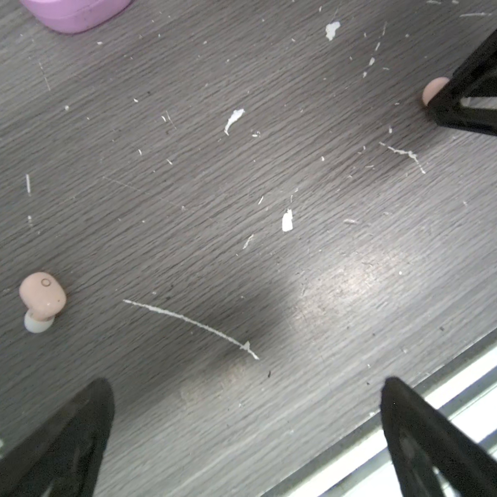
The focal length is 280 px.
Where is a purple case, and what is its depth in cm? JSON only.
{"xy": [68, 16], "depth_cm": 13.2}
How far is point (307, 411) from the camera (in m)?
0.157
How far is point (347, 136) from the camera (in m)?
0.160
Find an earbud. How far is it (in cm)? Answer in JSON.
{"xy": [44, 297], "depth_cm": 13.4}
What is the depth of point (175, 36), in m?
0.153
